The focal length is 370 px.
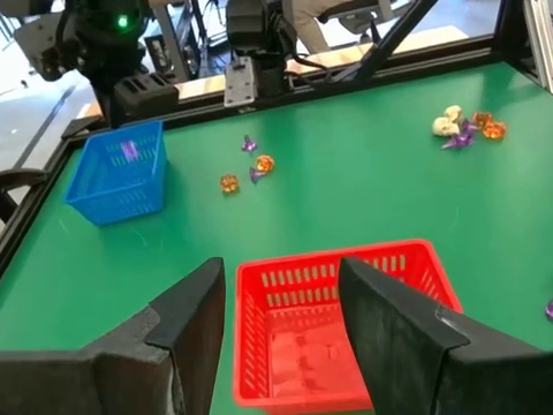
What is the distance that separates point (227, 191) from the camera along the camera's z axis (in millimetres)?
473

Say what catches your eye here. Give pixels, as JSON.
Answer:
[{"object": "red tray", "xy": [335, 317]}]

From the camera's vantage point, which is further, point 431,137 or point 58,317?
point 431,137

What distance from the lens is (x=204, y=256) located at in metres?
0.400

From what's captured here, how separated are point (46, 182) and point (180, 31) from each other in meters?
1.763

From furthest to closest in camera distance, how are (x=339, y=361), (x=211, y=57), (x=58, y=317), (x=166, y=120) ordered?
1. (x=211, y=57)
2. (x=166, y=120)
3. (x=58, y=317)
4. (x=339, y=361)

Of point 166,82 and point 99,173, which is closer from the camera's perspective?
point 166,82

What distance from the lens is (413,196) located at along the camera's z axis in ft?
1.367

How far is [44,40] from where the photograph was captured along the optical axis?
13.09 inches

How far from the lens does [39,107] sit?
2999 mm

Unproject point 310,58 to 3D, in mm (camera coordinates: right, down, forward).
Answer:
(61, -274, 693)

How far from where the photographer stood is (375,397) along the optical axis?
0.085 meters

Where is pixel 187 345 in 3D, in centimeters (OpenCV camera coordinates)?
(-1.6, 2.5, 6.6)

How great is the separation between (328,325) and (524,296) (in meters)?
0.159

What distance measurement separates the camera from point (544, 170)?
16.28 inches

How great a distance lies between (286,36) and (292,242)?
32.1 centimetres

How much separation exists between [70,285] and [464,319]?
42.8cm

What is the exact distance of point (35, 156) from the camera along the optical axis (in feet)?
7.851
